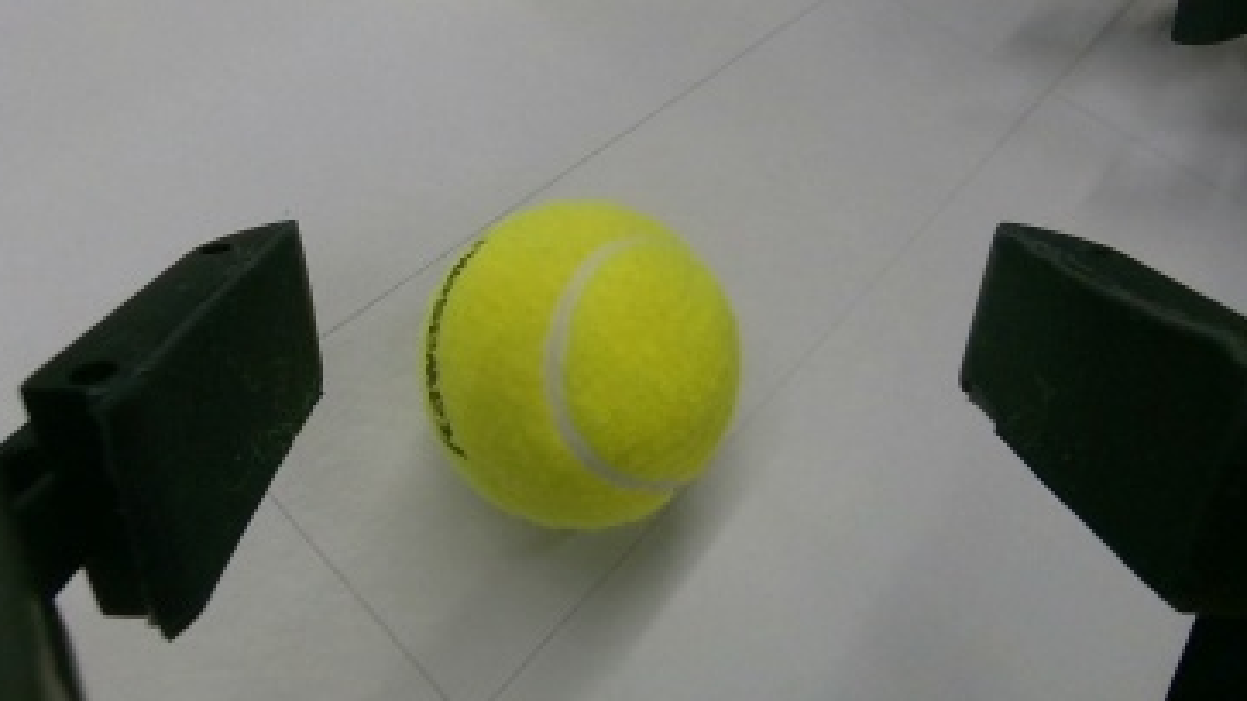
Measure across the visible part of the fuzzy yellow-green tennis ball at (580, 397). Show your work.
Real span ~ 6.2 cm
Endpoints: (580, 204), (580, 527)
Span in pixels = 527 - 204 = 323 px
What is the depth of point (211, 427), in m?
0.07
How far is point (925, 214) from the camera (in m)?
0.25
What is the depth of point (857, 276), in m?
0.23
